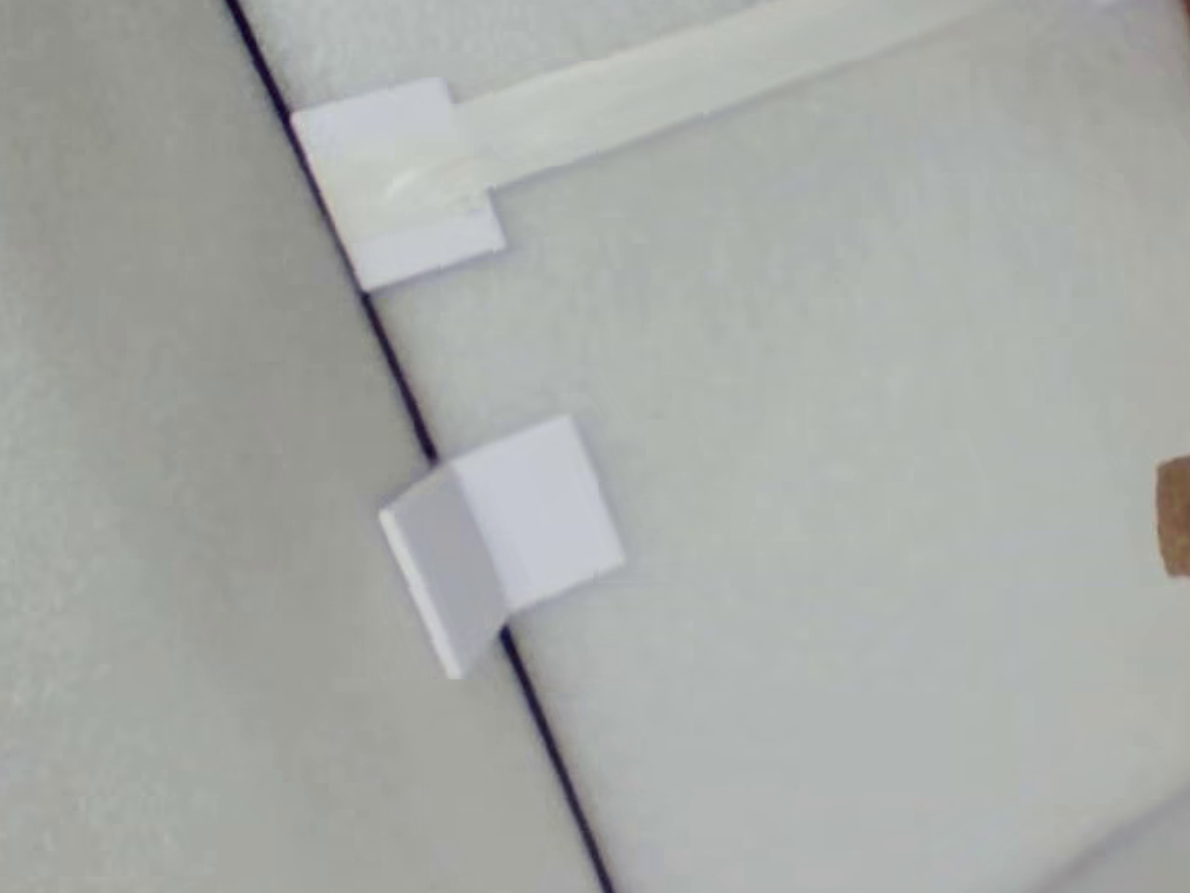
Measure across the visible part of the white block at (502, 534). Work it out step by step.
Real span ≈ 7.4 cm
Edges: (468, 455), (533, 604)
Span in the image = √((533 − 468)² + (604 − 455)²) = 163 px
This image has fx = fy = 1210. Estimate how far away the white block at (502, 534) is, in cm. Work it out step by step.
Depth = focal length × real span ÷ span in the image = 1210 × 7.4 ÷ 163 = 54.9 cm
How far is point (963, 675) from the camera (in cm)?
63.4
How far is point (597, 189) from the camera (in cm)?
52.6
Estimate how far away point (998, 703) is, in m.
0.64
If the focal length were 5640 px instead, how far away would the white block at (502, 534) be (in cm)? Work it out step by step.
Depth = focal length × real span ÷ span in the image = 5640 × 7.4 ÷ 163 = 256.0 cm
